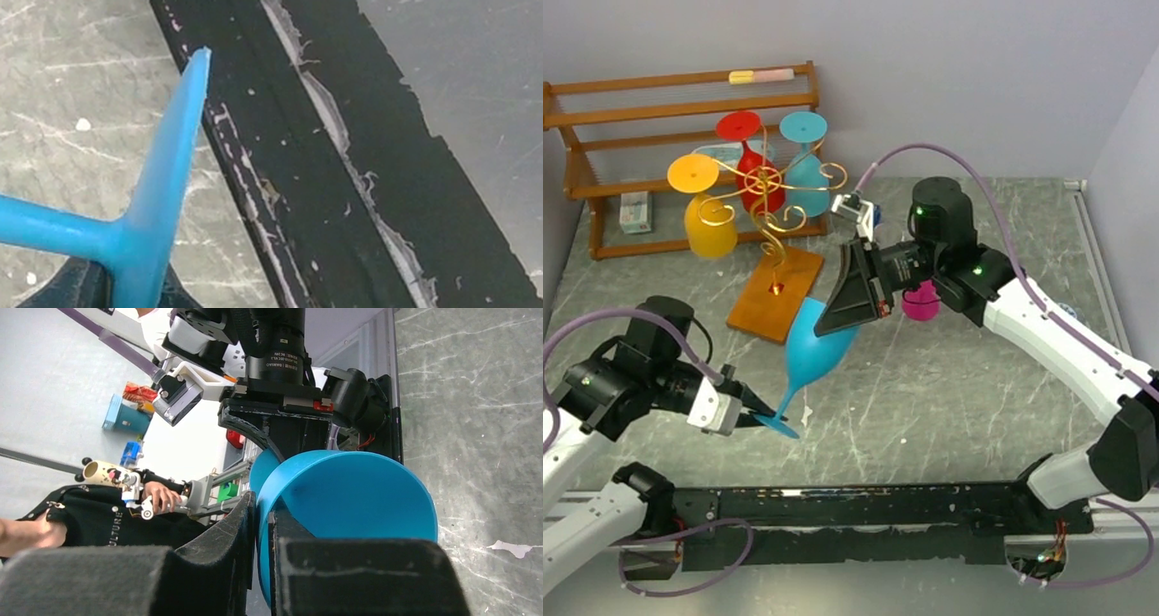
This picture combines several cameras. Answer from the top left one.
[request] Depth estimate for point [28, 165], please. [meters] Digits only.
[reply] 0.412
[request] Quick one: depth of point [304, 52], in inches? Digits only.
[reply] 16.5
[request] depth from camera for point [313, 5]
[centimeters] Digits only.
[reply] 43.4
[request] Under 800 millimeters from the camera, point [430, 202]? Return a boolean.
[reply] True
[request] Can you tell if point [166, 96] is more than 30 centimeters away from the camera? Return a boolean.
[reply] True
